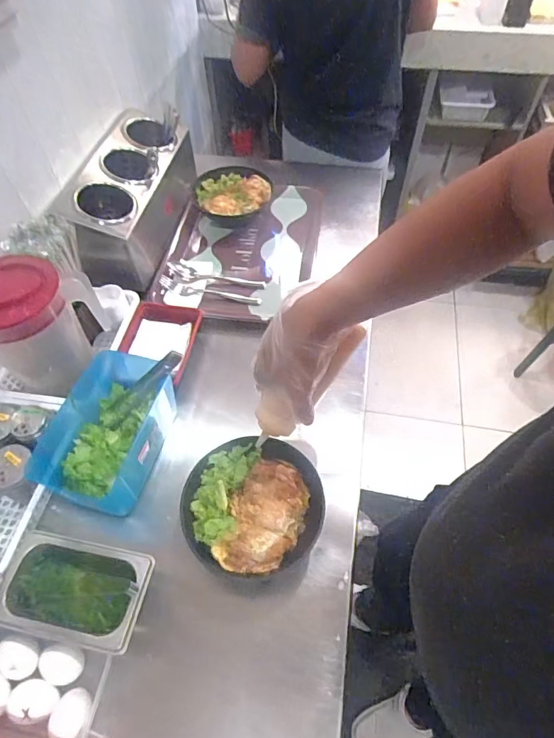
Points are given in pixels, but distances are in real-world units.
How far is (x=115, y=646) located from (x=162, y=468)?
25.1cm

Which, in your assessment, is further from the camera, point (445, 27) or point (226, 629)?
point (445, 27)

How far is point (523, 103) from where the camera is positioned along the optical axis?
4.529ft

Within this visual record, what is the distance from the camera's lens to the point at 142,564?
0.542 metres

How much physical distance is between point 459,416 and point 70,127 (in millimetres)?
1422

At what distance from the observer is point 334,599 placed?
0.575 m

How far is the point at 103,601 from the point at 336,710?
0.997 ft

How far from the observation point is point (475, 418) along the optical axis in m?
1.578

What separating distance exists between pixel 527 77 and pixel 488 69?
0.116 meters

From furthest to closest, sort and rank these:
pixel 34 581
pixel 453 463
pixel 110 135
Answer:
1. pixel 453 463
2. pixel 110 135
3. pixel 34 581

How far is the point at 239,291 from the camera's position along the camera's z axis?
34.53 inches

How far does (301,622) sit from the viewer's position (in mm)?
568

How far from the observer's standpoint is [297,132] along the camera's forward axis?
1.400m

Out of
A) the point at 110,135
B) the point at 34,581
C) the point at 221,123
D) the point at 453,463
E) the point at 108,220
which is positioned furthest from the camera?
the point at 221,123

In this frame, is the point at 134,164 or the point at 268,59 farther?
the point at 268,59

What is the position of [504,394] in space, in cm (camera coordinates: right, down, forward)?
(83.8, 9.5, 163.8)

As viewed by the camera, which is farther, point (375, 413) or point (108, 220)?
point (375, 413)

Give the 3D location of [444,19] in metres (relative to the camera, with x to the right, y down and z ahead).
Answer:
(0.482, -1.006, 1.281)

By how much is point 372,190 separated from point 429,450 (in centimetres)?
91.5

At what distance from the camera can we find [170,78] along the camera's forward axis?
4.230 feet

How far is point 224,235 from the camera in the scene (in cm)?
98.5

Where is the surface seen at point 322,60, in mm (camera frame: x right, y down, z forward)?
(127, -859, 1240)

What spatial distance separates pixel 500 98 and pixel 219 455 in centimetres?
146.2
